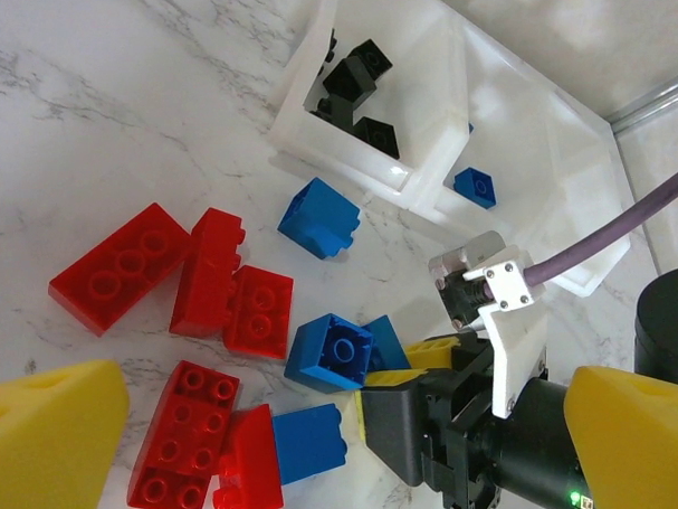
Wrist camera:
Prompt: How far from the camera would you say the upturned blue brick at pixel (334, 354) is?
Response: 9.4 inches

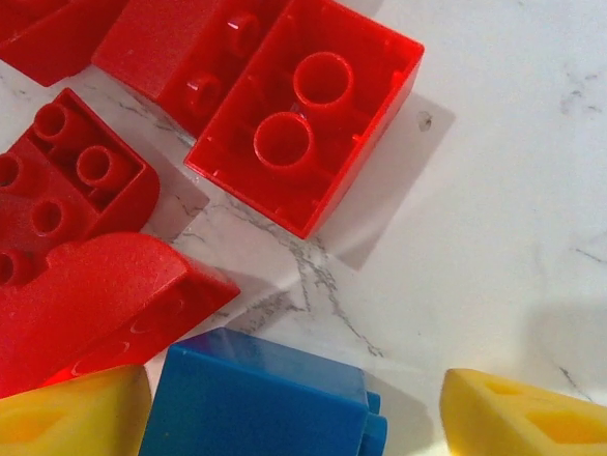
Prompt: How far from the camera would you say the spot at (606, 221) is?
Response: 3.9 inches

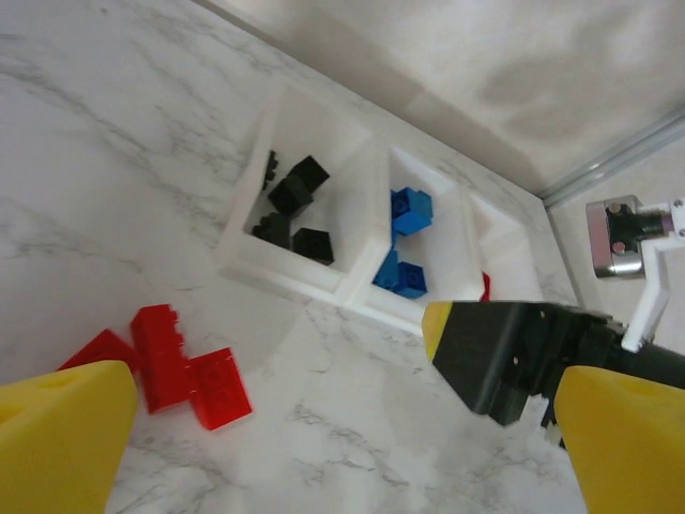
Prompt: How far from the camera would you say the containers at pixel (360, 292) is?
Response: 14.4 inches

